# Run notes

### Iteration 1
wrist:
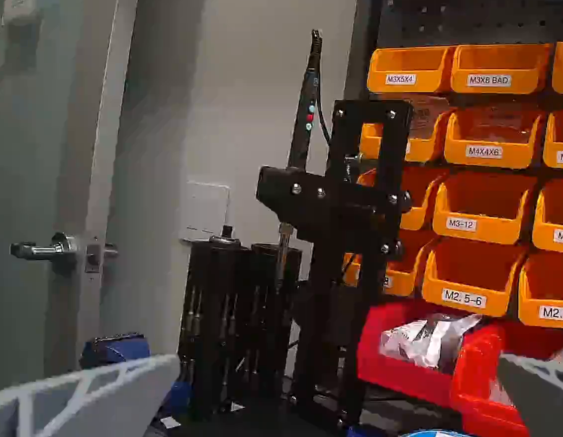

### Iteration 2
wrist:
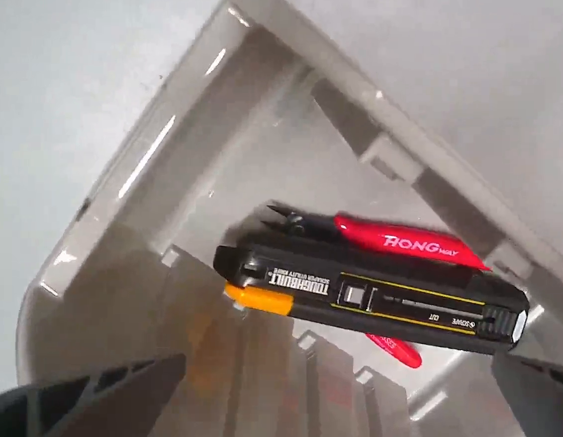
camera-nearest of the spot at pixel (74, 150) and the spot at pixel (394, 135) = the spot at pixel (394, 135)
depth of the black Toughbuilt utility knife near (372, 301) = 0.226 metres
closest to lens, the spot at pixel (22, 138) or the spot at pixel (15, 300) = the spot at pixel (22, 138)
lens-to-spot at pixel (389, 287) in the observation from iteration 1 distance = 0.518 metres
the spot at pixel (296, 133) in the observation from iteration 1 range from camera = 0.435 metres
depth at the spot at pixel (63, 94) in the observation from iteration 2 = 0.222 metres
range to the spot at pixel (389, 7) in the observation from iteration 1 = 0.627 metres
